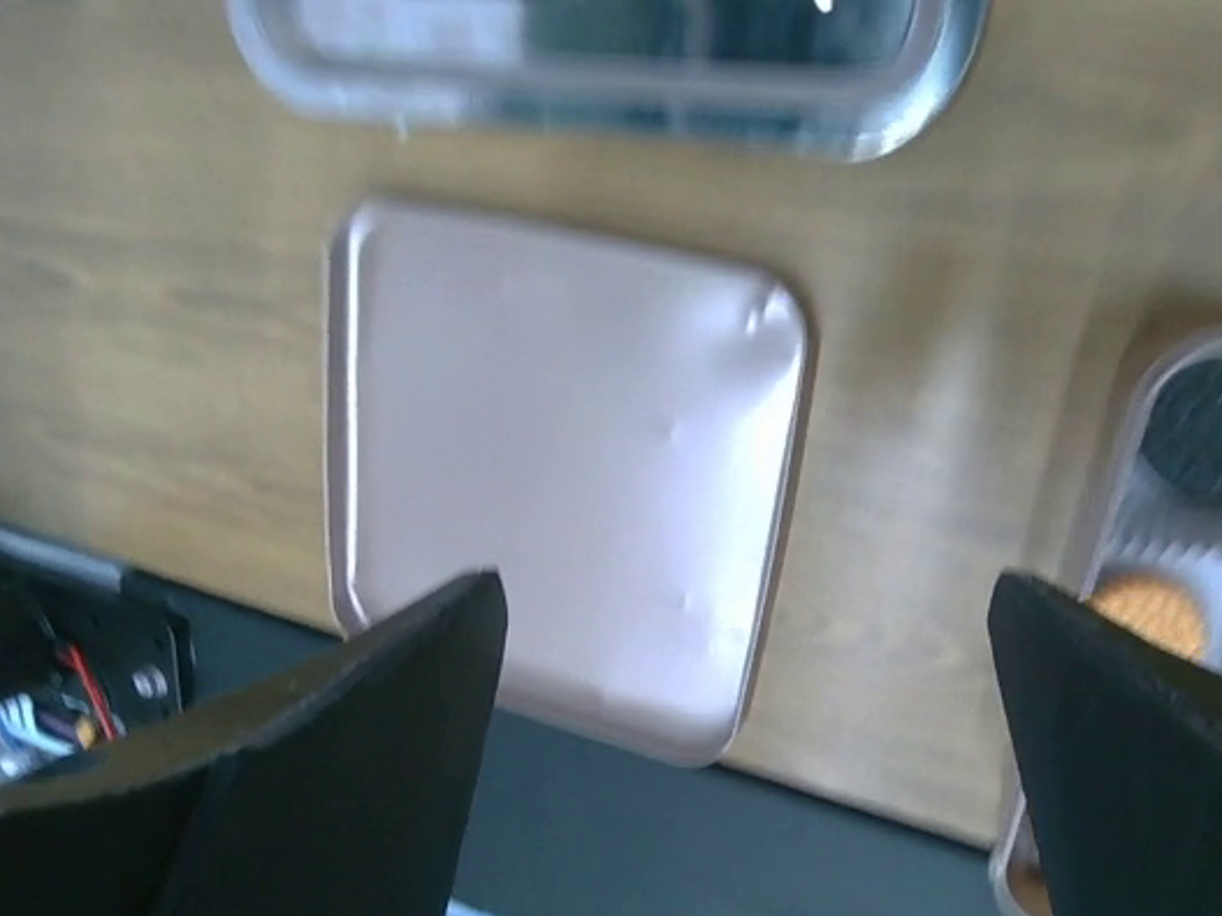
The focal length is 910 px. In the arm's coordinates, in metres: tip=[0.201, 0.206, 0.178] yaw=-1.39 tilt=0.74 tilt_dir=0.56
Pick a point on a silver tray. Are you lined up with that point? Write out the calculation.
Silver tray: pixel (838, 80)
Going straight down, the gripper lands at: (903, 513)
Gap right in the image: about -0.022 m
Gap up in the image: about 0.134 m
Image right, in the arm's axes = (cos(yaw), sin(yaw)) = (cos(-1.39), sin(-1.39)) = (0.180, -0.984)
Image up, in the arm's axes = (-sin(yaw), cos(yaw)) = (0.984, 0.180)
Move = gap right * image right + gap up * image up = -0.022 * (0.180, -0.984) + 0.134 * (0.984, 0.180) = (0.128, 0.046) m
New position = tip + move = (0.201, 0.206) + (0.128, 0.046) = (0.329, 0.252) m
Length of the move = sqrt(0.128^2 + 0.046^2) = 0.136 m
Lined up (within 0.02 m)? 0.136 >= 0.02, so no
